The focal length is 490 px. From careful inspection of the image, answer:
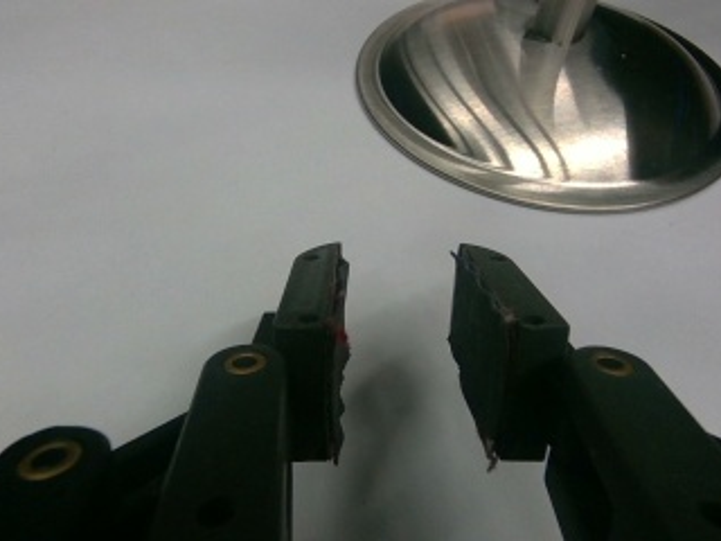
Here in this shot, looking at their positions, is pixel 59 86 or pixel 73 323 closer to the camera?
pixel 73 323

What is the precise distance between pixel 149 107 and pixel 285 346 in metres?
0.152

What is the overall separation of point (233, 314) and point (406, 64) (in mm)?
122

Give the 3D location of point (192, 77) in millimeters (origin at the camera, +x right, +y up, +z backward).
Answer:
(-68, 78, -196)

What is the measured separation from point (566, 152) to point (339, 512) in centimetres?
13.1

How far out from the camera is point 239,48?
210 millimetres

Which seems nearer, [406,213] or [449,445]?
[449,445]

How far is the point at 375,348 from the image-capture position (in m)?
0.125

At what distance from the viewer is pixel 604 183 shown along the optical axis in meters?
0.156

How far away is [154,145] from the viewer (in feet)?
0.560

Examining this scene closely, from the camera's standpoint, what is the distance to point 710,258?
0.470 feet

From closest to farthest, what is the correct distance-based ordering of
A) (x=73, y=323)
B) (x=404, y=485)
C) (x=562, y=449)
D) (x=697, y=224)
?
(x=562, y=449) → (x=404, y=485) → (x=73, y=323) → (x=697, y=224)

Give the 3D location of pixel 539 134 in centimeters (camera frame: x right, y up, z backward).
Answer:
(6.1, 4.6, -16.7)

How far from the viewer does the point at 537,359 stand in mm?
70

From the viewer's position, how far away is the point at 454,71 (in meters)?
0.187

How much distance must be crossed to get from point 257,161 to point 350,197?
0.119 ft

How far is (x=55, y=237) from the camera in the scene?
5.70 inches

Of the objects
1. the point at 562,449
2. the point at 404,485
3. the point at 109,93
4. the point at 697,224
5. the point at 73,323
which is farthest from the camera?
the point at 109,93

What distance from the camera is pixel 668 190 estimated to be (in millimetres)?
157

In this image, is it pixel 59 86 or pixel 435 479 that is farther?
pixel 59 86

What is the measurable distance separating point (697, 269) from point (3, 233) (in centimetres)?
20.6

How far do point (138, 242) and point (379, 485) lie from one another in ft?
0.319

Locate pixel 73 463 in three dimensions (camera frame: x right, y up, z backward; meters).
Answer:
(-0.031, -0.021, -0.052)
